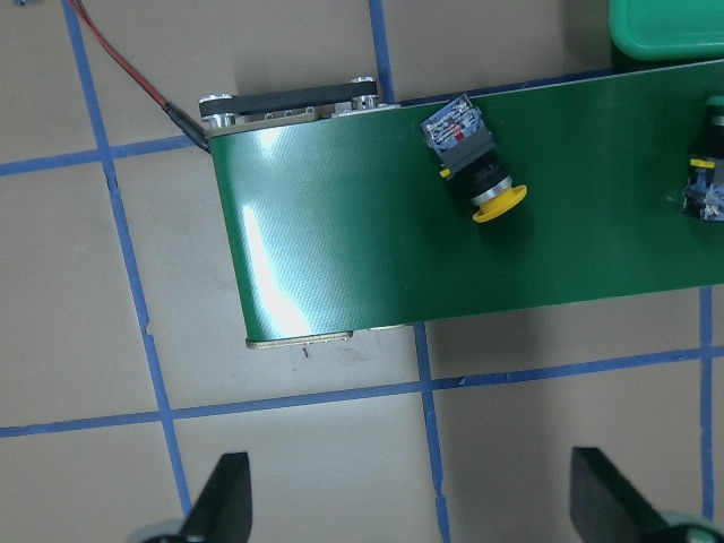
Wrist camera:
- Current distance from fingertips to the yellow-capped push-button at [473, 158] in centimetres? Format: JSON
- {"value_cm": 22.2}
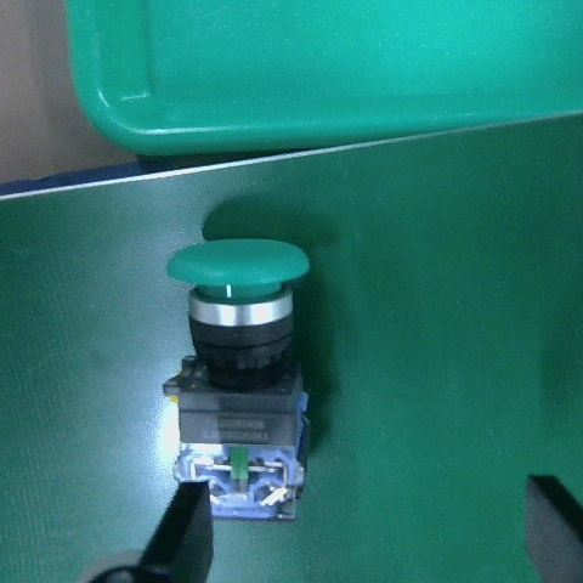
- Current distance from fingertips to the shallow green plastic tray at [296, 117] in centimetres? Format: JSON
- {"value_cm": 13.5}
